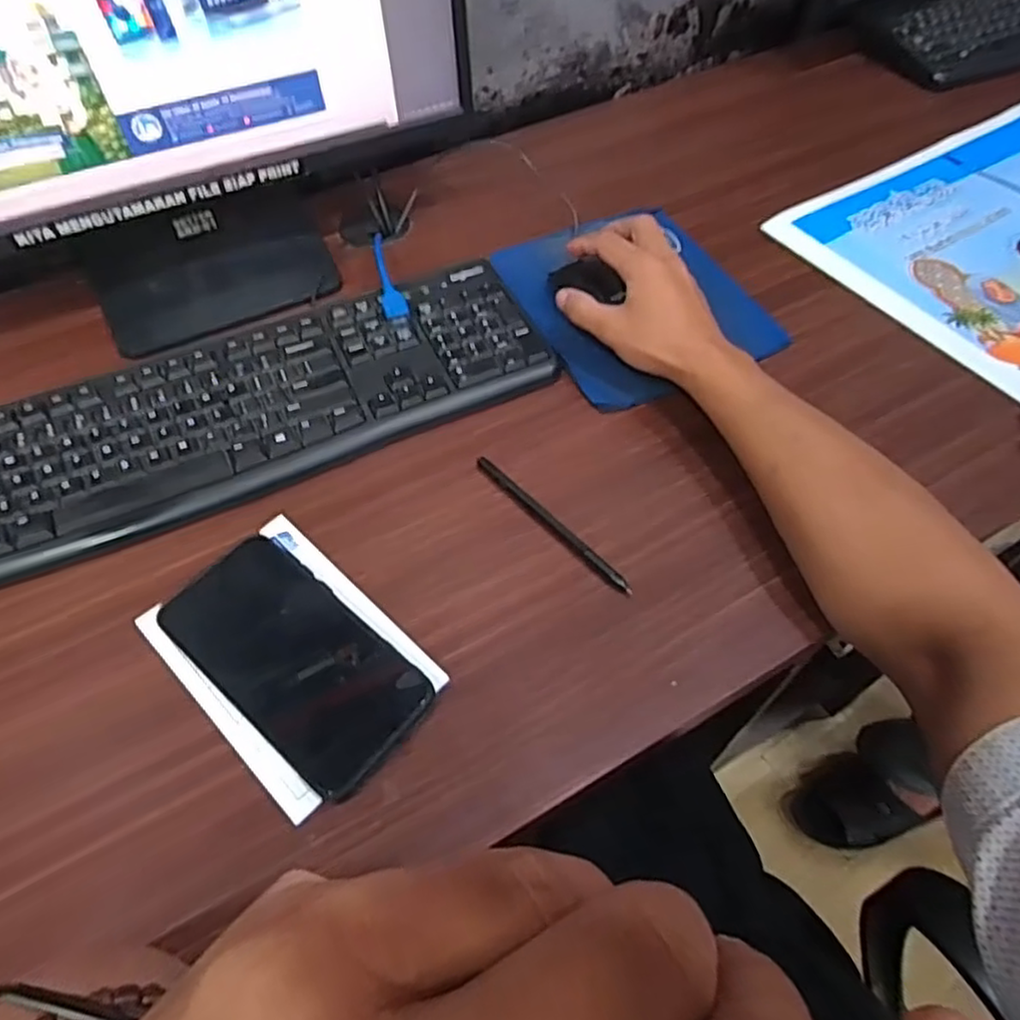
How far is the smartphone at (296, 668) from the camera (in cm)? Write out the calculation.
Opposite edges: (210, 566), (389, 754)
True size across the view ≈ 14.8 cm
Size in pixels = √((389 - 210)² + (754 - 566)²) = 260 px
Focal length ≈ 680 px
Depth = focal length · true size / size in pixels = 680 · 14.8 / 260 = 38.7 cm
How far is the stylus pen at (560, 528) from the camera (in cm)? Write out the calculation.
Opposite edges: (477, 459), (631, 594)
True size across the view ≈ 13.2 cm
Size in pixels = √((631 - 477)² + (594 - 459)²) = 205 px
Depth = focal length · true size / size in pixels = 680 · 13.2 / 205 = 43.8 cm
